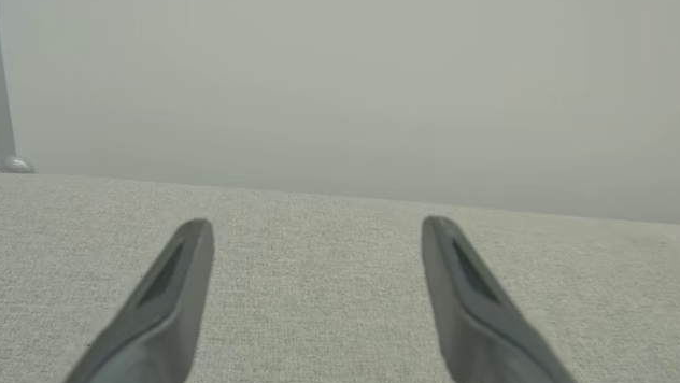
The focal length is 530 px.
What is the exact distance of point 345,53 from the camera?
1.949 feet

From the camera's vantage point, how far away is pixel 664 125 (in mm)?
657

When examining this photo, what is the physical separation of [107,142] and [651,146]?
0.669 meters

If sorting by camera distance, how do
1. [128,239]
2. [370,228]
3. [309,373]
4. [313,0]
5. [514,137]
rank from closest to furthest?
[309,373] → [128,239] → [370,228] → [313,0] → [514,137]

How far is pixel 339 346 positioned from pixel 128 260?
141mm

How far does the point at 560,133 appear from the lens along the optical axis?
2.144 ft

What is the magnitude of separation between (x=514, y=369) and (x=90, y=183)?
39.6 centimetres

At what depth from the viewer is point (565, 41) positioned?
603 mm

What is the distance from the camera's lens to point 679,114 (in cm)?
65.2

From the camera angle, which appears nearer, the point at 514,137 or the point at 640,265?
the point at 640,265

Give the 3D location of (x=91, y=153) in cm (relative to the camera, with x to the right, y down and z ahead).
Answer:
(-31.0, -4.8, 63.2)

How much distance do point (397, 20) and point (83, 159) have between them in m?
0.415

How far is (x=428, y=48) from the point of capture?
0.597 meters

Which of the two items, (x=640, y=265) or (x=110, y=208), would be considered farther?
(x=640, y=265)

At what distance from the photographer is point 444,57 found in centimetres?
60.3

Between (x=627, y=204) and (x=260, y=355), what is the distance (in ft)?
1.990

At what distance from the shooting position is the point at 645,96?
2.095ft

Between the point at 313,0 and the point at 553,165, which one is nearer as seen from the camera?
the point at 313,0

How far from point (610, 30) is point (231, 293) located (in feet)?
1.720

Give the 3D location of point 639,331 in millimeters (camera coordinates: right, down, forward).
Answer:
(188, 89, 341)

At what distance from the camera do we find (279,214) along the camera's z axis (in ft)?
1.305

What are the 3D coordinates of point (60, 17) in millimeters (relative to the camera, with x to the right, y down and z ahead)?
(-309, -194, 557)

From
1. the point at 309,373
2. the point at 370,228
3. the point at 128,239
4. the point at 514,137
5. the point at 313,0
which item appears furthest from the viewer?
the point at 514,137
